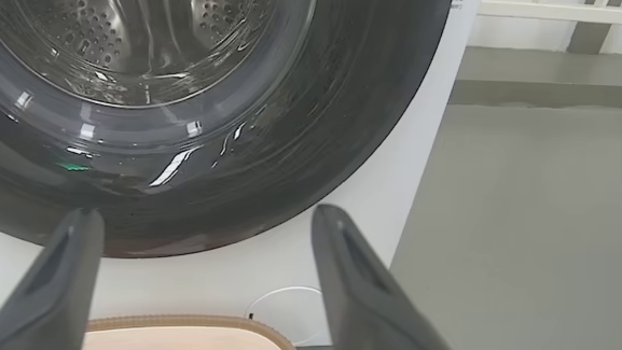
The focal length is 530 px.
Checking: how far is the surface at <509, 190> from my camera right now? [m] Answer: 1.16m
whether the surface at <242, 236> is farther from the viewer than the surface at <597, 126>
Return a boolean. Answer: false
Ranking the surface at <376, 349> and the surface at <535, 50> by distance from the camera, which comes out farther? Answer: the surface at <535, 50>
Need depth of the surface at <599, 131> from the camera. [m] Answer: 1.48m
What's the distance to the surface at <498, 143> from the camera position? [m] Answer: 1.34m
